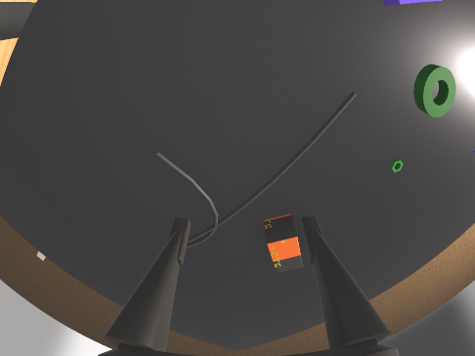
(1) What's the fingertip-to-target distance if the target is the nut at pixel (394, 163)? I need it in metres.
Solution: 0.226m.
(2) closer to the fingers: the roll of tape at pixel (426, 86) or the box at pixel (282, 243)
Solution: The box.
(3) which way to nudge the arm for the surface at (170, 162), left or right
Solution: Left.
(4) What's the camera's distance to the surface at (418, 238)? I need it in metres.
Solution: 0.349m.
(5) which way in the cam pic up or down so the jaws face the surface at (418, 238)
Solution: Down.
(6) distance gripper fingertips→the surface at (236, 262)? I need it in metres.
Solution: 0.231m.
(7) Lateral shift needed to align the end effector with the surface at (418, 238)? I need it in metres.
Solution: 0.344m right.
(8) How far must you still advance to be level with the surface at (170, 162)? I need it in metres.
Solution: 0.112m.
